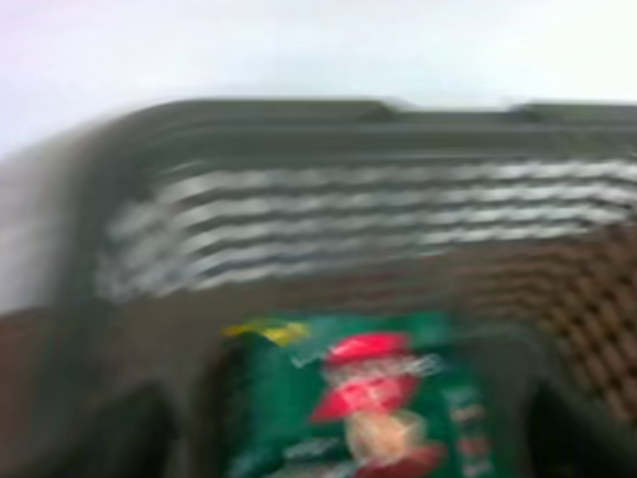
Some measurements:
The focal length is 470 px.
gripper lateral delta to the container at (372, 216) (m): right 0.010
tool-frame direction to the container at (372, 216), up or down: down
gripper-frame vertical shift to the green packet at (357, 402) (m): down 0.175
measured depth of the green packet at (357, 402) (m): 0.327
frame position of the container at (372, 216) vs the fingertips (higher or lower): higher
